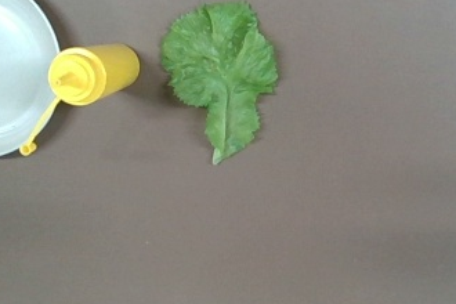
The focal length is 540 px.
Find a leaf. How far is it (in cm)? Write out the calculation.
Pixel: (217, 60)
Edges: (192, 12), (256, 130)
Apparent size = √((256 - 192)² + (130 - 12)²) = 134 px
Physical size ≈ 14.0 cm
Distance = focal length · physical size / apparent size = 540 · 14.0 / 134 = 56.4 cm
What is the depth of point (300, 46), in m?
0.56
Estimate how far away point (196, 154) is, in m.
0.59
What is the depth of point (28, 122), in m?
0.57
